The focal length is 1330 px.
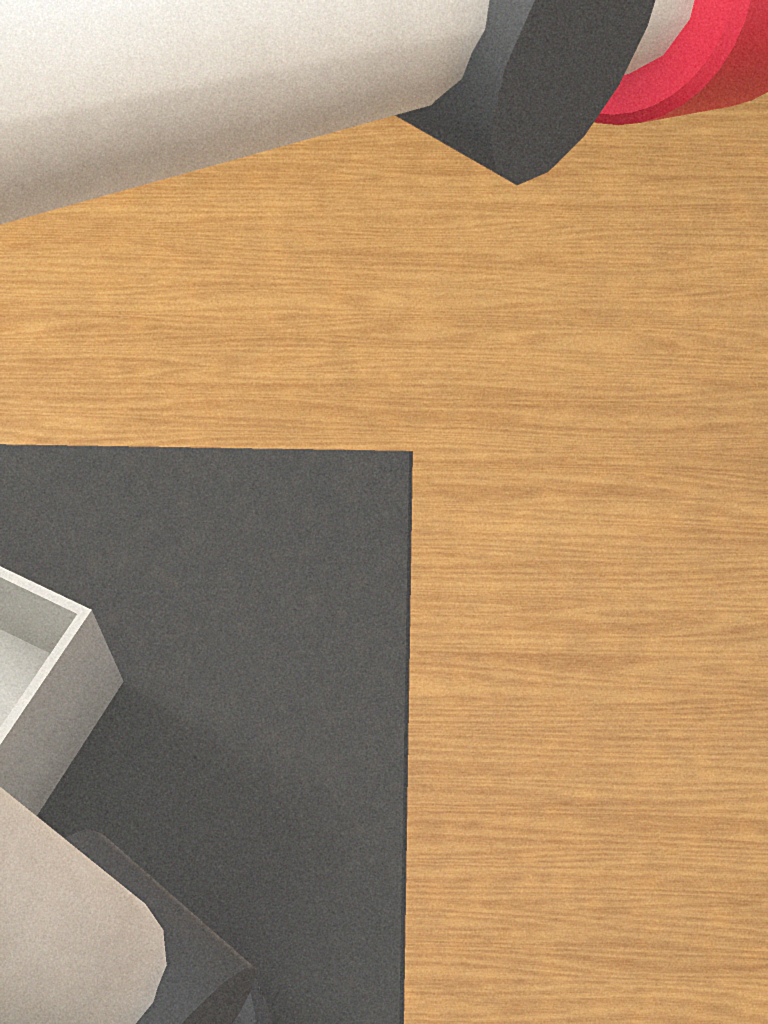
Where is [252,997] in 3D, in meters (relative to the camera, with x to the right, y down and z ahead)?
(-0.051, 0.187, 0.511)

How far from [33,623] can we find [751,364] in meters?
1.462

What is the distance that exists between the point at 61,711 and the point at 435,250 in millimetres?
1504

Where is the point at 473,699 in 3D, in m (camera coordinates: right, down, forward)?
(0.109, 0.228, 1.614)

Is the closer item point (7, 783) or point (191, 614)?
point (7, 783)

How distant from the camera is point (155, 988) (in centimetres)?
38.5

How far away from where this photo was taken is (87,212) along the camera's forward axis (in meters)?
2.018

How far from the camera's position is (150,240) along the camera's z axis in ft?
6.526

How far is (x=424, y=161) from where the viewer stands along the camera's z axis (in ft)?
6.781

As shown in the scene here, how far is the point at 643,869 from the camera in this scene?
4.947ft

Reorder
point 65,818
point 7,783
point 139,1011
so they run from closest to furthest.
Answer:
point 139,1011, point 7,783, point 65,818

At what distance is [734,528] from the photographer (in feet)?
5.681

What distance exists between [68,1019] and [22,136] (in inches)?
9.79

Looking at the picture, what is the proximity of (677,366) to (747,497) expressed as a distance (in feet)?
0.739

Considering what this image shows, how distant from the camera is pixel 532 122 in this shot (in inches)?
11.04

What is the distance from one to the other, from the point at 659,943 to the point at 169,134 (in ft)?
4.679

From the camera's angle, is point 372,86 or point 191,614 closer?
point 372,86

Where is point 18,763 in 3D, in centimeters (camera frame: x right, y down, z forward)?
(-15.0, 10.3, 54.4)

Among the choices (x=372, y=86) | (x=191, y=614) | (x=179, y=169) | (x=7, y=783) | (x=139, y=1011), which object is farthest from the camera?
(x=191, y=614)

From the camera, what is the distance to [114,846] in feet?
1.428

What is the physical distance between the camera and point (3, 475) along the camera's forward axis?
0.673m

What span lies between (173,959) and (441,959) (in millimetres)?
1131

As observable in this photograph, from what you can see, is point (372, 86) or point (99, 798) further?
point (99, 798)
